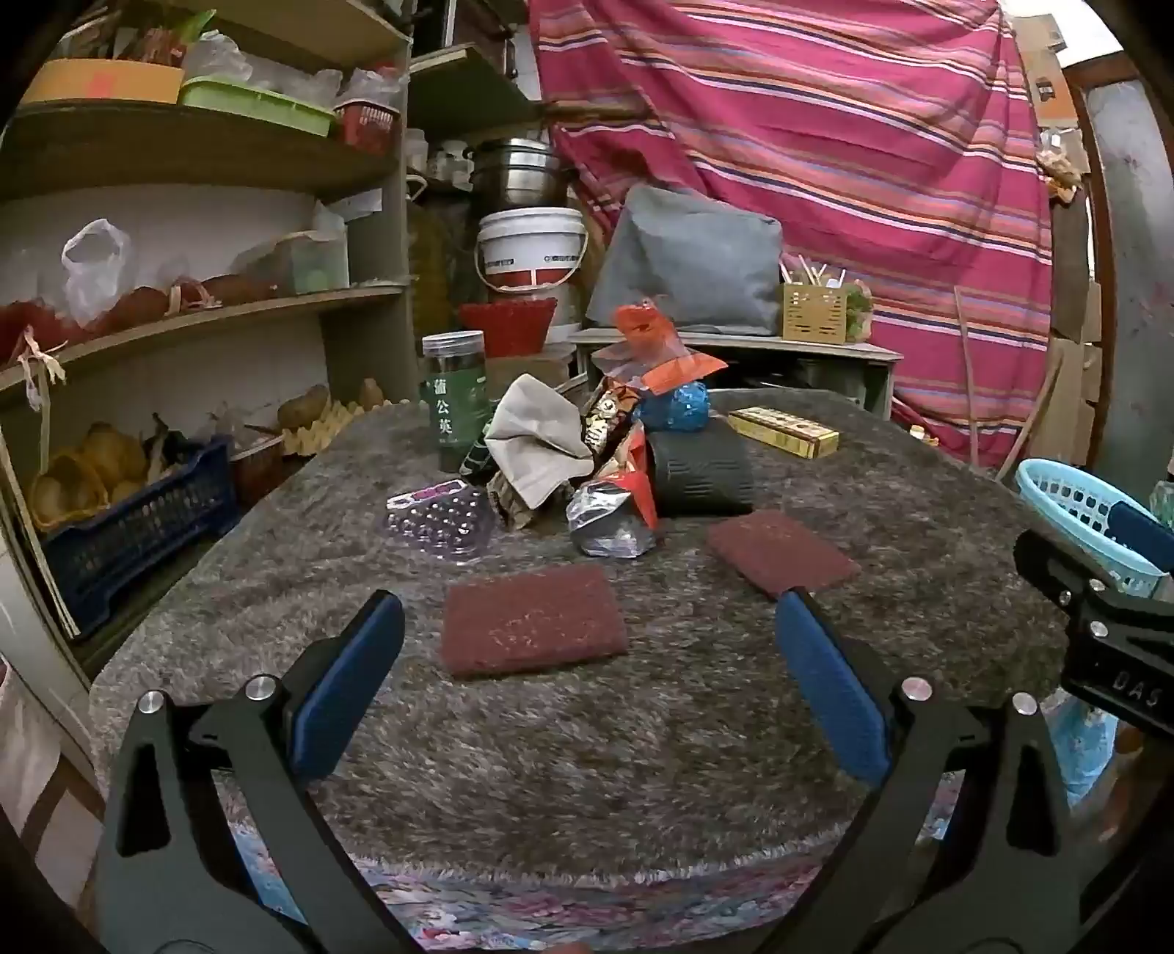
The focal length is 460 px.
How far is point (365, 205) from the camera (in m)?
0.796
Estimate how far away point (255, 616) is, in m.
0.208
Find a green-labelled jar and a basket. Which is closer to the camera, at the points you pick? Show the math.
Green-labelled jar: at (454, 356), depth ≈ 38.5 cm
Basket: at (813, 310), depth ≈ 88.4 cm
Depths: 38.5 < 88.4
Closer to the camera: green-labelled jar
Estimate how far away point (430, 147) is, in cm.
109.0
